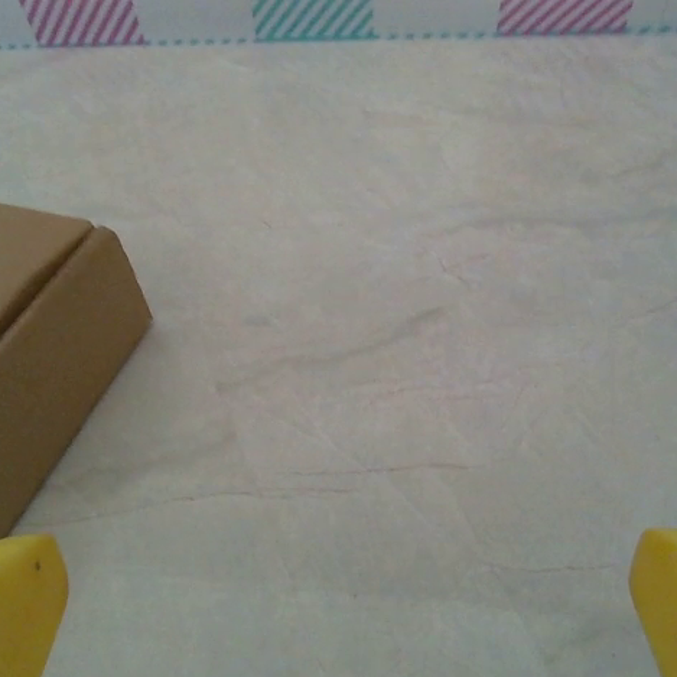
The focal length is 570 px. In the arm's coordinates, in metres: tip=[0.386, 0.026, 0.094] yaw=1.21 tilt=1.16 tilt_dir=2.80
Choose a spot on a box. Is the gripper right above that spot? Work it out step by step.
Box: at (16, 313)
Spot straight below the gripper: (361, 665)
Error right in the picture ≈ -0.103 m
Error up in the picture ≈ 0.086 m
Picture right, in the arm's axes = (cos(yaw), sin(yaw)) = (cos(1.21), sin(1.21)) = (0.353, 0.936)
Picture up, in the arm's axes = (-sin(yaw), cos(yaw)) = (-0.936, 0.353)
Move = error right * picture right + error up * picture up = -0.103 * (0.353, 0.936) + 0.086 * (-0.936, 0.353) = (-0.117, -0.066) m
Goal = tip + move = (0.386, 0.026) + (-0.117, -0.066) = (0.269, -0.040) m
Length of the move = sqrt((-0.117)^2 + (-0.066)^2) = 0.134 m
Lined up (within 0.02 m)? 0.134 >= 0.02, so no
